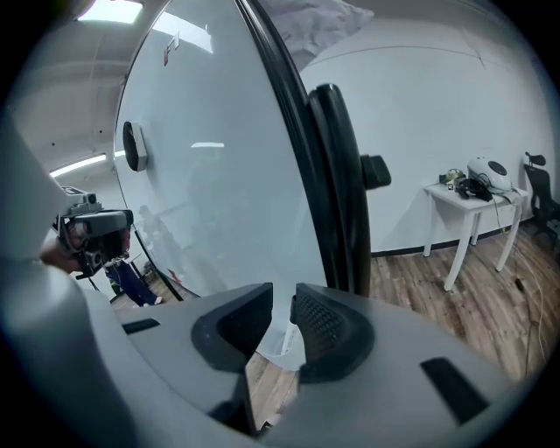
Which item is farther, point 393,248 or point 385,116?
point 393,248

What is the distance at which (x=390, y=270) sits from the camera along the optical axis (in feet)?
3.685

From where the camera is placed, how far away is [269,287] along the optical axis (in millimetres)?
97

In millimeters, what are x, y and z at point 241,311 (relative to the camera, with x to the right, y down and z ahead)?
(-24, 51, 65)

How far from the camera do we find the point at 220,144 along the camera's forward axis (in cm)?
11.4

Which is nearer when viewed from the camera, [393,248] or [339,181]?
[339,181]

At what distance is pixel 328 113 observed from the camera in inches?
2.38

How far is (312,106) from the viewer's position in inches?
2.50

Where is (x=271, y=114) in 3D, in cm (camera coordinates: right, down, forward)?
(-0.9, -8.3, 8.6)

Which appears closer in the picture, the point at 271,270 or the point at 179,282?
the point at 271,270

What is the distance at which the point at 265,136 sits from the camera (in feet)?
0.314

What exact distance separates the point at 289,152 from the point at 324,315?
0.114m

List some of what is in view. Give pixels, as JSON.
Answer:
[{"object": "white table", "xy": [459, 201]}]

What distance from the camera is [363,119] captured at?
83.8 centimetres

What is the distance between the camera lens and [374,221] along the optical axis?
1.223 metres

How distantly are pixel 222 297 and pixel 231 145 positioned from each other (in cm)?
12.6

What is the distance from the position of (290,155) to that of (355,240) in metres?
0.078

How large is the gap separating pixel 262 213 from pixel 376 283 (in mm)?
1518
